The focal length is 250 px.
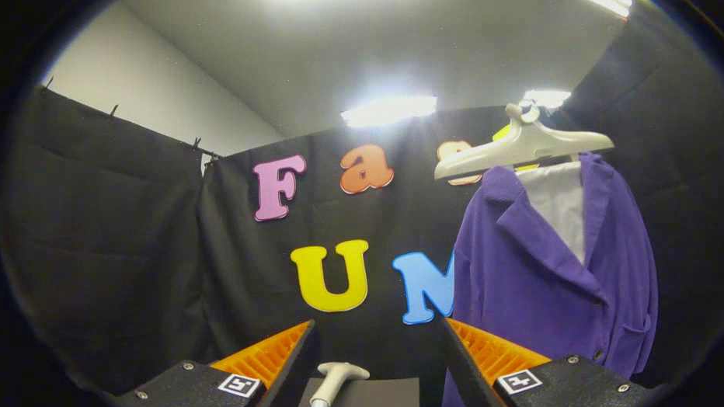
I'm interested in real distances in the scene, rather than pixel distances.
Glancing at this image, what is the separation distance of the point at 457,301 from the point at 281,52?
2.34m

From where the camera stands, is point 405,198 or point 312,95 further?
point 312,95

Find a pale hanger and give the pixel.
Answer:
(526, 146)

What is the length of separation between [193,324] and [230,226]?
1.783 ft

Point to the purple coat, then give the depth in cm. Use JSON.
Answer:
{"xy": [557, 274], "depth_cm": 25.4}

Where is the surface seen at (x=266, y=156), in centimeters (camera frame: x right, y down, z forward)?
(-46.6, -26.3, 115.8)

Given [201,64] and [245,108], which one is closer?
[201,64]

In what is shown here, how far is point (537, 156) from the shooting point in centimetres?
35.1

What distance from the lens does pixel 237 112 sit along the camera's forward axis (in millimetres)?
2158

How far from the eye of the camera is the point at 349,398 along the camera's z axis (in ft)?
1.15

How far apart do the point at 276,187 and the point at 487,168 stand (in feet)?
2.99

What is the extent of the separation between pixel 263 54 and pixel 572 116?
2278 mm

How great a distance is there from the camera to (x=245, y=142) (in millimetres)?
2245

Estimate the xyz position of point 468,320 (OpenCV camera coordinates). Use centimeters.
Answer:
(15.3, 19.5, 31.1)

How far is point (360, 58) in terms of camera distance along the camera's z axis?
2.02 m

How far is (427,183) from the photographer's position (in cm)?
96.1

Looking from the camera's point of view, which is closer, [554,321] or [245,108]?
[554,321]

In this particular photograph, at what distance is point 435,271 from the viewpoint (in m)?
0.82

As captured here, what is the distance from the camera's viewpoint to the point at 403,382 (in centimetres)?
38.9
